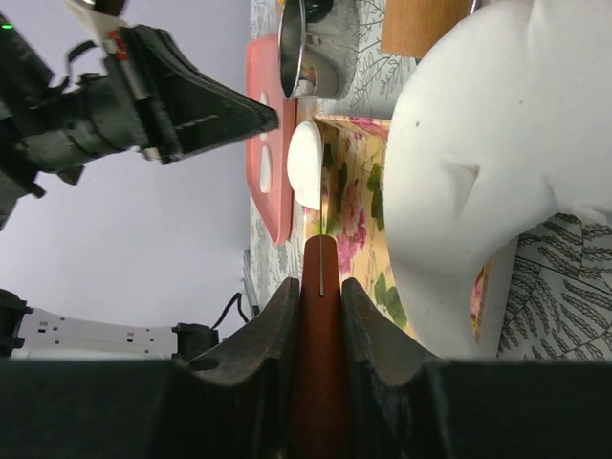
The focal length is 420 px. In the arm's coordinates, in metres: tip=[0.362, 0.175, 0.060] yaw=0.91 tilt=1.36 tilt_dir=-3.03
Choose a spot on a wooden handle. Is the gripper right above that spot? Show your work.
Wooden handle: pixel (419, 19)
Spot straight below the gripper: (394, 279)
Error right in the image ≈ 0.013 m
Error up in the image ≈ 0.091 m
Image right, in the arm's axes = (cos(yaw), sin(yaw)) = (cos(0.91), sin(0.91)) = (0.614, 0.790)
Image up, in the arm's axes = (-sin(yaw), cos(yaw)) = (-0.790, 0.614)
Move = error right · image right + error up · image up = 0.013 · (0.614, 0.790) + 0.091 · (-0.790, 0.614) = (-0.064, 0.066) m
Goal = tip + move = (0.362, 0.175) + (-0.064, 0.066) = (0.298, 0.241) m
Distance to move = √((-0.064)² + 0.066²) = 0.092 m
Lined up (within 0.02 m)? 0.092 ≥ 0.02, so no
